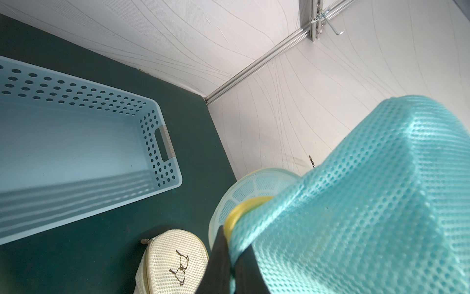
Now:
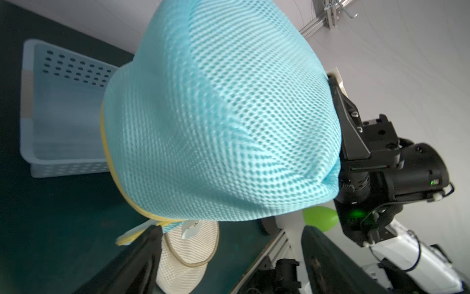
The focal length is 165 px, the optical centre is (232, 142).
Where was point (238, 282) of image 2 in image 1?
out of view
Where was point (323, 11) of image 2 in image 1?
[307, 22]
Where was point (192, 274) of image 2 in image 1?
out of view
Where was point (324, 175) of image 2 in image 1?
moved
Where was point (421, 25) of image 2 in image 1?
[393, 50]
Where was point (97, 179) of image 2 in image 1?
[46, 238]
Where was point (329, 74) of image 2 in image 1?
moved
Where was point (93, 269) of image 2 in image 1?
out of view
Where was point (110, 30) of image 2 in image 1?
[59, 18]
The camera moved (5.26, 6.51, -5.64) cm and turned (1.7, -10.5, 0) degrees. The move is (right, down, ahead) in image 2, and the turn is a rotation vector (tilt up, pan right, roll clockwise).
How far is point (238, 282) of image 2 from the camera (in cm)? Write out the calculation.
Same point in image 1: out of view, so can't triangulate
Depth ≈ 47.4 cm
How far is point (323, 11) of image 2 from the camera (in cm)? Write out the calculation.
Same point in image 1: (307, 22)
Lens distortion: small, but non-square pixels can throw off triangulation
Depth ≈ 67.5 cm
